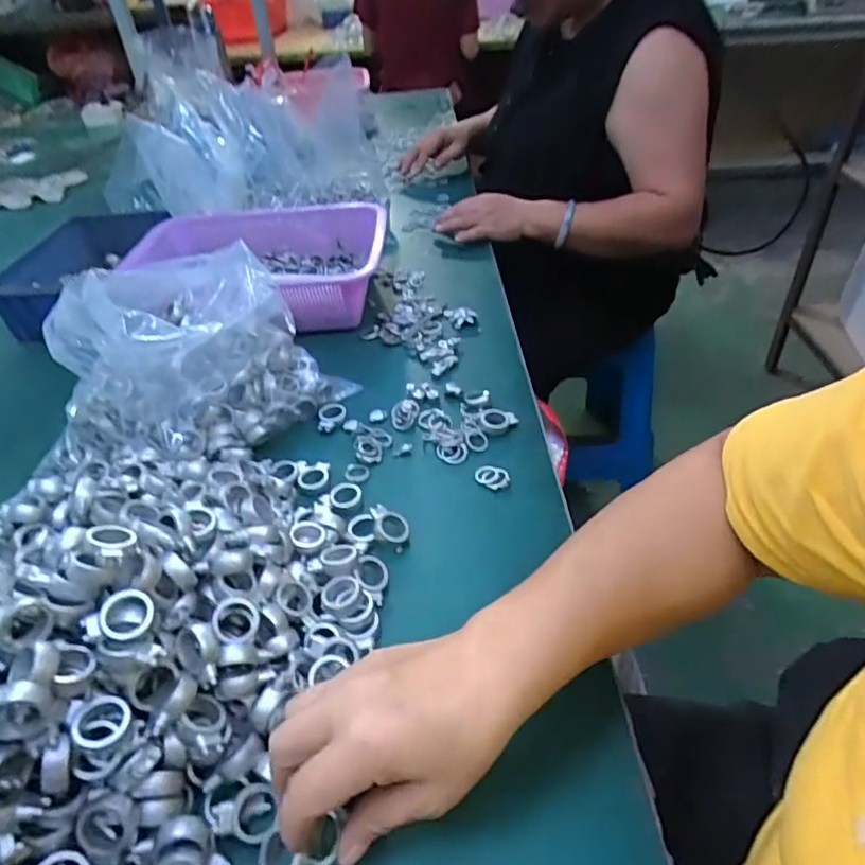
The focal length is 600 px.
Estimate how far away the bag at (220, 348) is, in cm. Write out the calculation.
Opposite edges: (69, 440), (356, 385)
Physical span ≈ 25.9 cm
Apparent span = sqrt((356 - 69)^2 + (440 - 385)^2) = 292 px
Distance = focal length * physical span / apparent span = 600 * 25.9 / 292 = 53.2 cm
